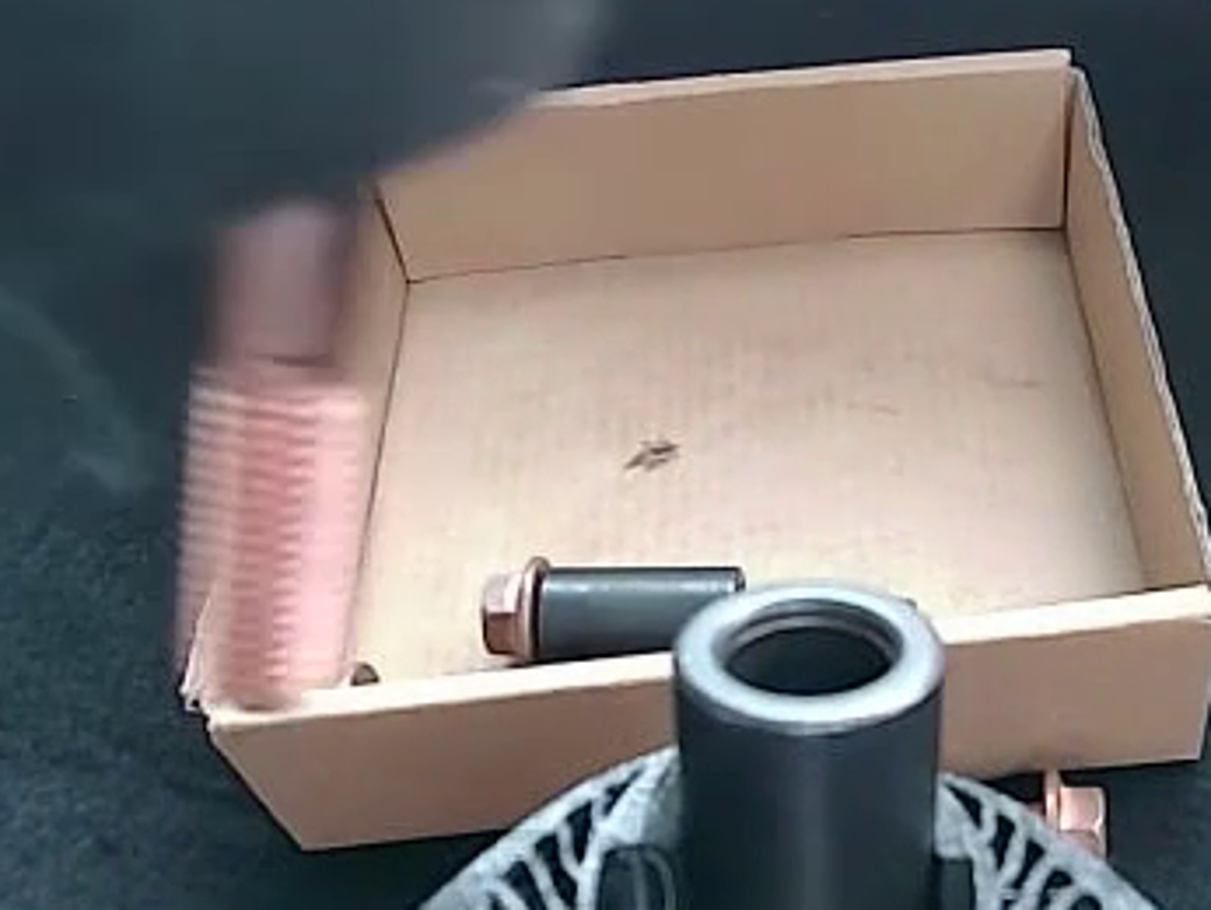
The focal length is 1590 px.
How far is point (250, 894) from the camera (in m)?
0.27
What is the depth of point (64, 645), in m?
0.30
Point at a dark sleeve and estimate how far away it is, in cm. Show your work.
Position in the image: (810, 813)
Edges: (684, 847), (932, 847)
Apparent size = 932 - 684 = 248 px
Actual size: about 1.8 cm
Distance from the camera = focal length * actual size / apparent size = 1590 * 1.8 / 248 = 11.5 cm
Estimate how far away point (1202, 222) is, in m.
0.36
